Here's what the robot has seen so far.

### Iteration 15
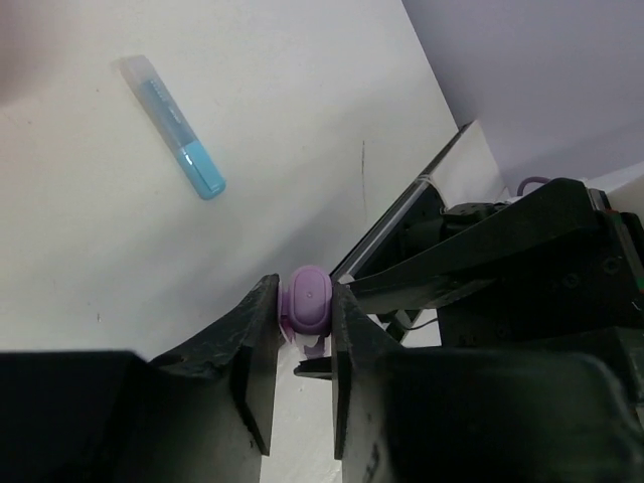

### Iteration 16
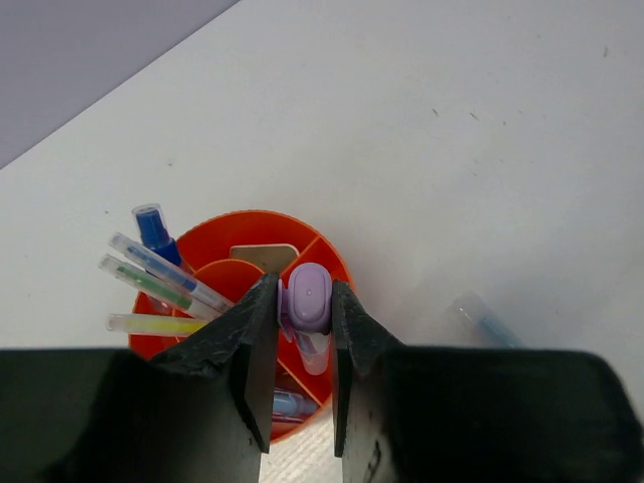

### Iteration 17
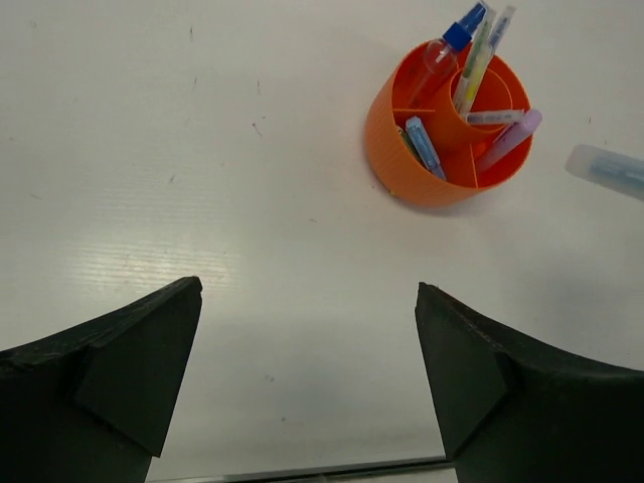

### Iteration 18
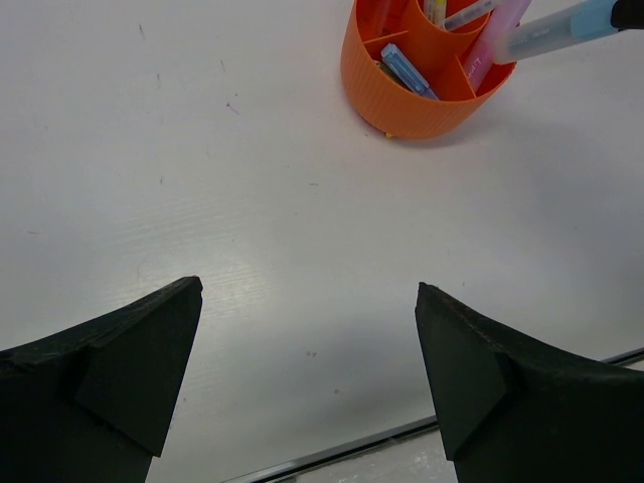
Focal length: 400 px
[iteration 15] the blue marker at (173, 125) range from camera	30.6 centimetres
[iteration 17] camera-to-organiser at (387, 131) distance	35.4 centimetres
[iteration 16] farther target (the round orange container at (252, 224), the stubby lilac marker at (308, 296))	The round orange container
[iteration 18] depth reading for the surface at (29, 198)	34.8 centimetres
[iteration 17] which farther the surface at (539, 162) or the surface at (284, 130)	The surface at (539, 162)
